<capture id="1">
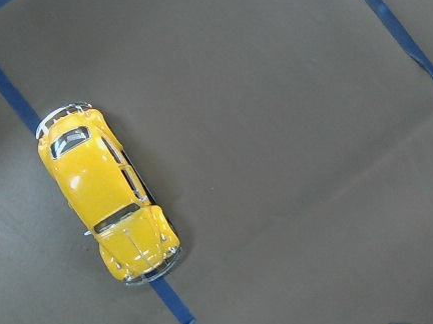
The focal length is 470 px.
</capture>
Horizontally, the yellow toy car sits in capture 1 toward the left.
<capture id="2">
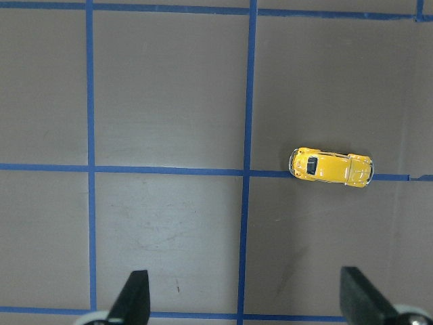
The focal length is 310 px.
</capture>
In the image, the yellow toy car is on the right.
